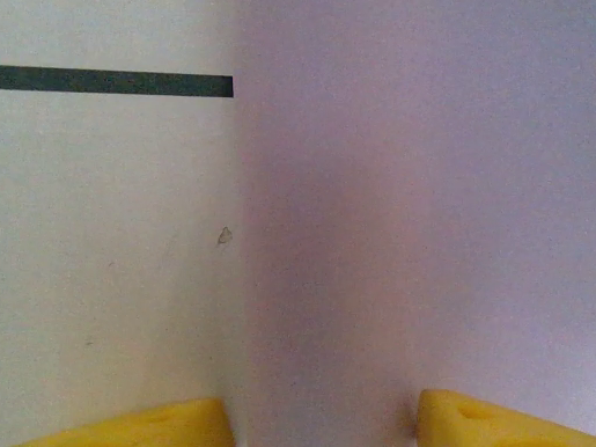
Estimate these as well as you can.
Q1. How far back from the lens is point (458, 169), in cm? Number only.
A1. 8.9

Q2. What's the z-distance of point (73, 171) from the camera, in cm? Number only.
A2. 7.5

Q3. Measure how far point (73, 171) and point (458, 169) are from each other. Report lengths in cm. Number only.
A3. 6.9

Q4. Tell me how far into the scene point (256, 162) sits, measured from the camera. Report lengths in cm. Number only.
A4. 8.0

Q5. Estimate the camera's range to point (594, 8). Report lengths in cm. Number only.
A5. 9.6

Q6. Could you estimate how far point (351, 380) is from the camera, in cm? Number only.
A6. 8.5

